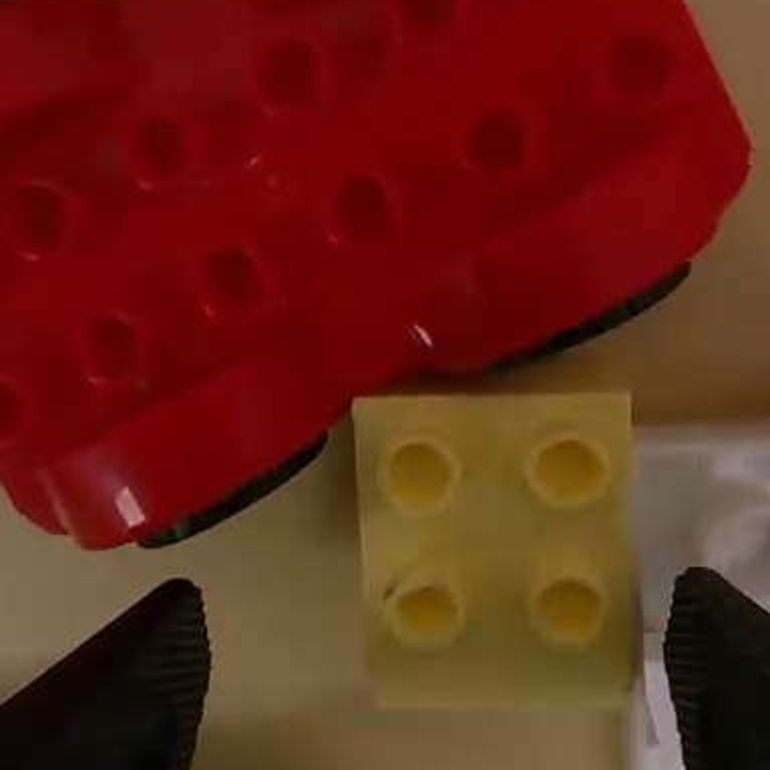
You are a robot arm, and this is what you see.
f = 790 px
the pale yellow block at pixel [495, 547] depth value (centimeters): 9.1
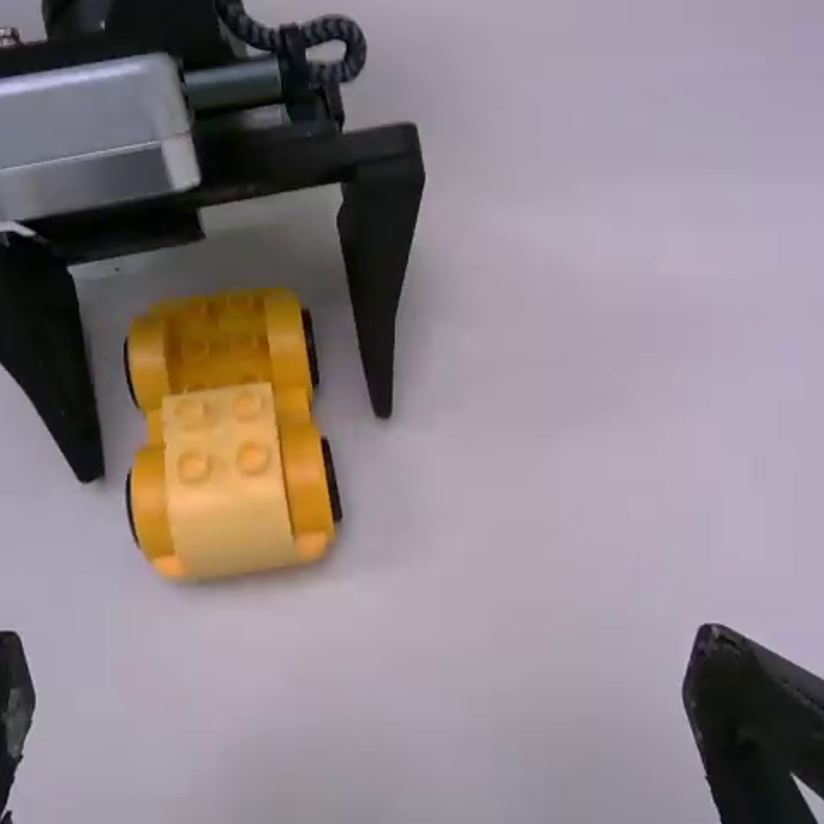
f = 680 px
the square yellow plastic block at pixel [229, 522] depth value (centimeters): 18.1
